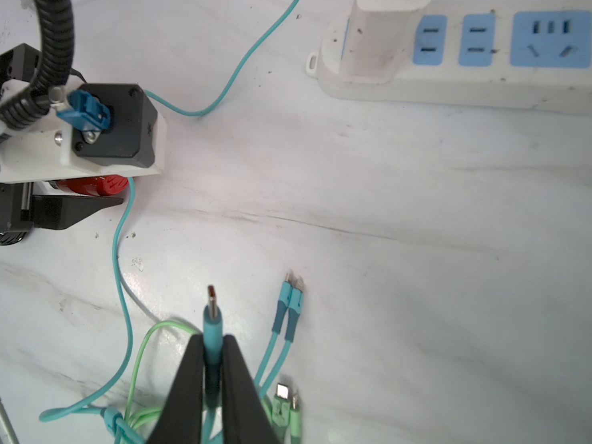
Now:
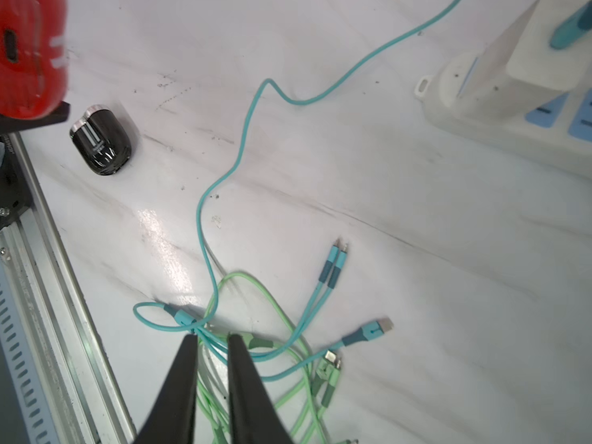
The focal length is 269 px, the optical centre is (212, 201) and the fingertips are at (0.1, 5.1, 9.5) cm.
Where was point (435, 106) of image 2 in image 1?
[328, 78]
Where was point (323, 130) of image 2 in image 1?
[227, 134]
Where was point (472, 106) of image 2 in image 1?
[351, 61]
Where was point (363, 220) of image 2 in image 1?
[290, 218]
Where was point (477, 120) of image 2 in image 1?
[367, 77]
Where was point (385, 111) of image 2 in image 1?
[284, 98]
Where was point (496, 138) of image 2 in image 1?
[396, 91]
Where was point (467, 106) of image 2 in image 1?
[348, 64]
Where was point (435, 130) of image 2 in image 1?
[338, 102]
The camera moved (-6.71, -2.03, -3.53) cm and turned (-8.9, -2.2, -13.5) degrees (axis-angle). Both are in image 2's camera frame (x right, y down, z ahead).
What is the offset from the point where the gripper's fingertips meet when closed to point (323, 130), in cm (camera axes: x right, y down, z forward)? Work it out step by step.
Match in image 1: (227, 134)
Lens distortion: small
Corrected for the turn = (227, 134) rotated by (8.9, 2.2, 13.5) degrees = (260, 95)
Parallax in x = 260 − 323 = -63 px
Pixels from centre = 260 − 212 = 48 px
Depth = (focal length × move right − pixels from centre × move ahead) / parallax = (269 × (-6.71) − 48 × (-3.53)) / (-63) = (-1804.99 − (-169.44)) / (-63) = -1635.55 / (-63) = 26.0 cm
Right of the camera ≈ 10.7 cm
Down from the camera ≈ -6.4 cm
From the fingertips = (right, down, depth) − fingertips = (10.7, -6.4, 26.0) − (0.1, 5.1, 9.5) = (10.6, -11.5, 16.5) cm
If I closed now, would that point be between the fingertips? no
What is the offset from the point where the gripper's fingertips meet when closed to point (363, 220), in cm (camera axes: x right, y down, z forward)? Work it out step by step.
Match in image 1: (290, 218)
Lens distortion: small
Corrected for the turn = (290, 218) rotated by (8.9, 2.2, 13.5) degrees = (300, 196)
Parallax in x = 300 − 363 = -63 px
Pixels from centre = 300 − 212 = 88 px
Depth = (focal length × move right − pixels from centre × move ahead) / parallax = (269 × (-6.71) − 88 × (-3.53)) / (-63) = (-1804.99 − (-310.64)) / (-63) = -1494.35 / (-63) = 23.7 cm
Right of the camera = (x − centre x) × depth / focal length = (363 − 212) × 23.7 / 269 = 13.3 cm
Down from the camera = (y − centre y) × depth / focal length = (220 − 201) × 23.7 / 269 = 1.7 cm
From the fingertips = (right, down, depth) − fingertips = (13.3, 1.7, 23.7) − (0.1, 5.1, 9.5) = (13.2, -3.4, 14.2) cm
If I closed now, would that point be between the fingertips? no
